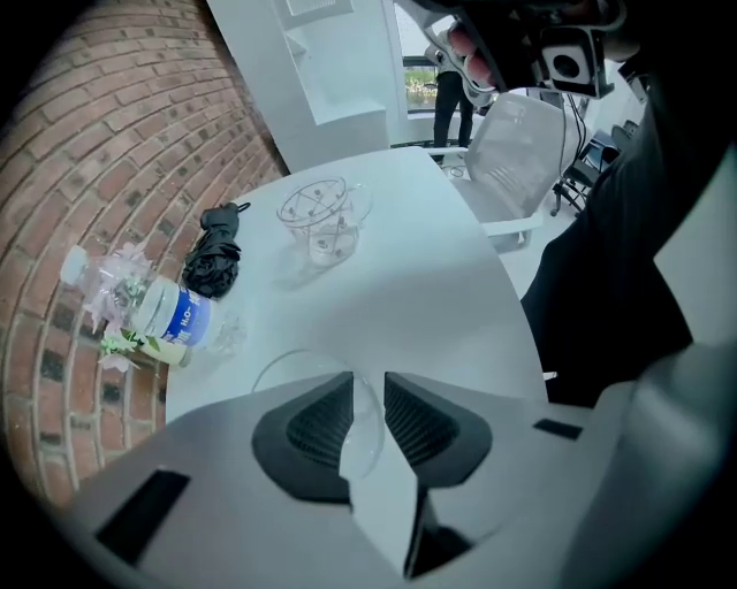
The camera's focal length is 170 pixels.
If you measured from the camera, would the point at (381,281) or the point at (354,148) be closer?
Options: the point at (381,281) | the point at (354,148)
the point at (381,281)
Tell me how far into the scene the point at (369,226) sits, measured from the camera.
Options: 12.2 centimeters | 26.5 centimeters
26.5 centimeters
Quick one: depth of the point at (280,328)?
Options: 21.4 centimeters | 43.6 centimeters | 88.9 centimeters
21.4 centimeters
camera to the point at (304,373) distance pls
Options: 18.5 centimeters | 85.8 centimeters | 8.6 centimeters | 39.8 centimeters
18.5 centimeters
Camera-to-point at (514,261) range?
Options: 16.8 centimeters | 31.4 centimeters | 58.8 centimeters
58.8 centimeters
Report the depth value at the point at (428,357).
Options: 17.1 centimeters | 8.8 centimeters
17.1 centimeters
How long would a straight line from the point at (514,261) to the point at (428,357) be?
Options: 129.7 centimeters | 71.0 centimeters
71.0 centimeters
